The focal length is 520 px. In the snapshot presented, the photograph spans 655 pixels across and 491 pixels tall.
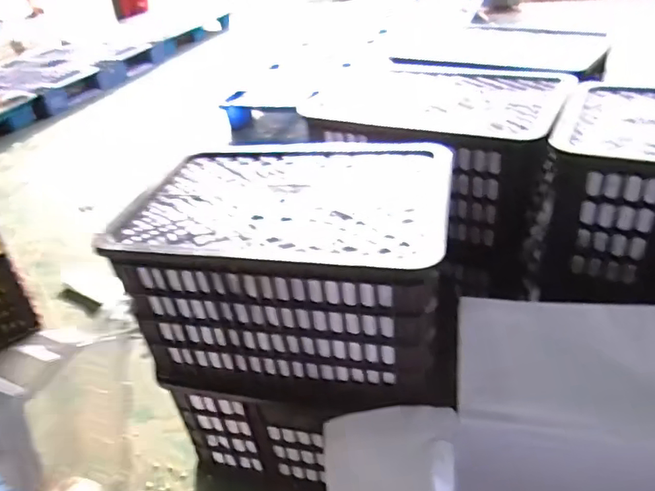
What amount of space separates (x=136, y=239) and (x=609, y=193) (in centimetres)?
75.2

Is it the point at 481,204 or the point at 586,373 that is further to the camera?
the point at 481,204

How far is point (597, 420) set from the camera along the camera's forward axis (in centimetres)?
85.9

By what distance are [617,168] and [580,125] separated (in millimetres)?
137

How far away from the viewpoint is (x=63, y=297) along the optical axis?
158.8 cm

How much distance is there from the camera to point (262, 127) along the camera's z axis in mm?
2703

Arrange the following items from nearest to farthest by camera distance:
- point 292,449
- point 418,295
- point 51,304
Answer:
point 418,295 < point 292,449 < point 51,304

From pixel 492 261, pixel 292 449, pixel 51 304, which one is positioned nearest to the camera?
pixel 292 449

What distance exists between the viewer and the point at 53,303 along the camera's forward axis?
156.0cm

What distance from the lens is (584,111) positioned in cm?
98.6

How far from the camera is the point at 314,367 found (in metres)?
0.811

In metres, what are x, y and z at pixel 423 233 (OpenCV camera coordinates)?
(0.126, -0.016, 0.695)

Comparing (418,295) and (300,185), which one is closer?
(418,295)

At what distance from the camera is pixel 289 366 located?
2.687ft

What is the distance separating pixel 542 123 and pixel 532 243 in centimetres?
26.6

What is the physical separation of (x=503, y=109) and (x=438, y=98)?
0.480 feet

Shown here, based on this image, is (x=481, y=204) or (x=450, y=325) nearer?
(x=450, y=325)

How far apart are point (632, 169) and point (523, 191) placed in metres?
0.236

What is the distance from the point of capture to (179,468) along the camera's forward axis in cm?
107.5

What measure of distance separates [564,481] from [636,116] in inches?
25.16

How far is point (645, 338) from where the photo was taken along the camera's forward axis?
2.717 ft

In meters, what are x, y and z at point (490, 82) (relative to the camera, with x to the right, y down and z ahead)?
(0.357, -0.360, 1.163)

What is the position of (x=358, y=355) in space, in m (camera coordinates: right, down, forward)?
(0.045, 0.161, 0.766)
